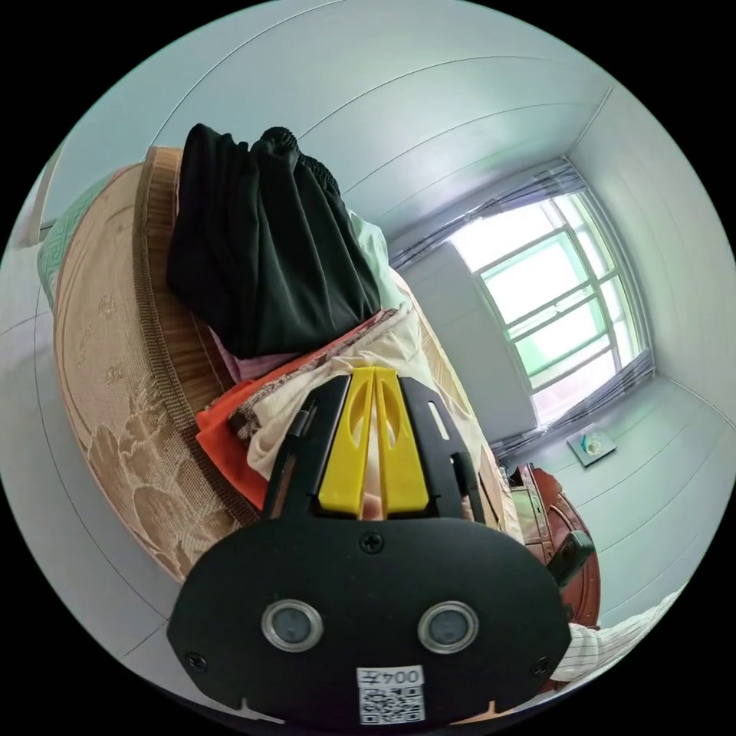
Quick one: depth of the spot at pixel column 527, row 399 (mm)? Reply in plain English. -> Measured from the camera, the spot at pixel column 527, row 399 is 2308 mm away.
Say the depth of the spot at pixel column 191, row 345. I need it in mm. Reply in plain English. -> Relative to the camera, the spot at pixel column 191, row 345 sits at a depth of 156 mm.
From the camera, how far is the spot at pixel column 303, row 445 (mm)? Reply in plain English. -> Along the camera's viewing axis, the spot at pixel column 303, row 445 is 77 mm out.
